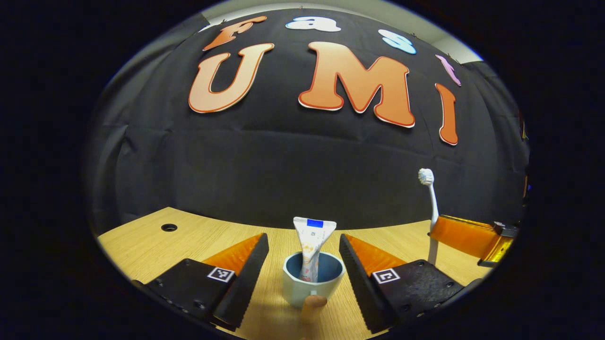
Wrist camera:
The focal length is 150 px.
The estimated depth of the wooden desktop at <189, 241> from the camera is 29.1 cm.
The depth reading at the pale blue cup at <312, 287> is 13.1 cm.
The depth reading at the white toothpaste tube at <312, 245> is 15.6 cm.
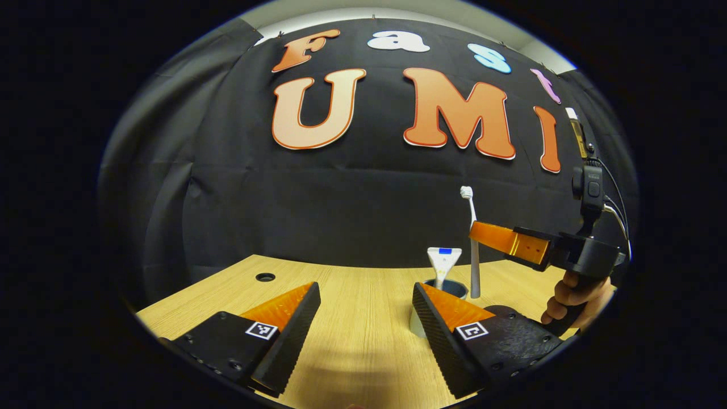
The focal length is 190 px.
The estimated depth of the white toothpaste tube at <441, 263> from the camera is 25.1 cm.
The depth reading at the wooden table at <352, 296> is 39.5 cm.
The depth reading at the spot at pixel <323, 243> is 56.2 cm.
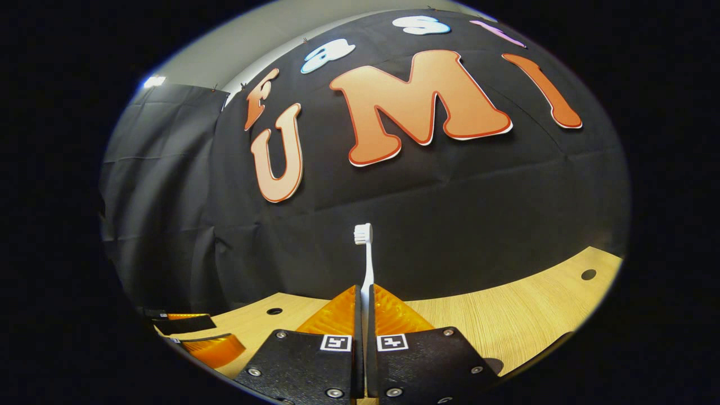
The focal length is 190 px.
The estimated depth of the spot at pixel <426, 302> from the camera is 35.4 cm.
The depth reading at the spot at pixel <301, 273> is 53.3 cm.
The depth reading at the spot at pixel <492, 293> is 27.7 cm.
